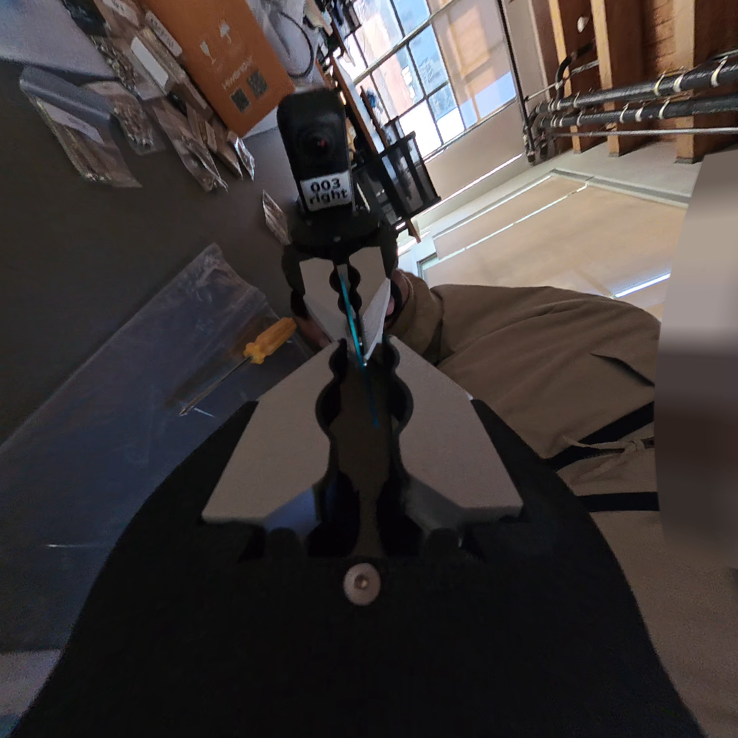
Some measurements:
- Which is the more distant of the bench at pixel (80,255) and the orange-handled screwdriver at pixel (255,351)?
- It's the orange-handled screwdriver.
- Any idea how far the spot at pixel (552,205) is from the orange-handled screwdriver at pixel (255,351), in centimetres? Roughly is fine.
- ~491 cm
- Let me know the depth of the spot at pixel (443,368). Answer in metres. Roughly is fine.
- Somewhere near 0.43 m.
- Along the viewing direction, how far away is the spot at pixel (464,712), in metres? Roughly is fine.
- The camera is 0.04 m from the spot at pixel (464,712).
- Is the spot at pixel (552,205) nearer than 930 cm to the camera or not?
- Yes.
